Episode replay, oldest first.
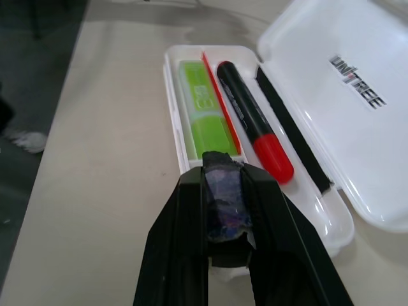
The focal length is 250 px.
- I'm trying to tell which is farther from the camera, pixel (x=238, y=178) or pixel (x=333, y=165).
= pixel (x=333, y=165)
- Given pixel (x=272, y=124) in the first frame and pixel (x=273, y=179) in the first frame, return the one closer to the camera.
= pixel (x=273, y=179) in the first frame
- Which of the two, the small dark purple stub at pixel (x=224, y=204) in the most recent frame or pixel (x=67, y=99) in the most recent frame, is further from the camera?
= pixel (x=67, y=99) in the most recent frame
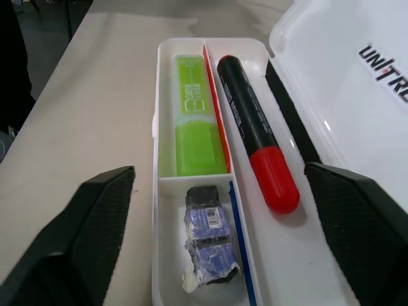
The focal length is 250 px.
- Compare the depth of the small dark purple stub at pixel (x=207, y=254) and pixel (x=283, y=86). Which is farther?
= pixel (x=283, y=86)
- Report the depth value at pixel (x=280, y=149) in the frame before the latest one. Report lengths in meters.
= 0.164
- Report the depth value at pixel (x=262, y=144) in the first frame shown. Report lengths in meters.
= 0.167
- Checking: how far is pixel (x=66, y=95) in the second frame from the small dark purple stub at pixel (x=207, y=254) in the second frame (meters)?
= 0.159
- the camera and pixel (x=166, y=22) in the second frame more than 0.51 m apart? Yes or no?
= no
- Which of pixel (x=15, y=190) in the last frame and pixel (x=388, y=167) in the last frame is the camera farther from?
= pixel (x=15, y=190) in the last frame
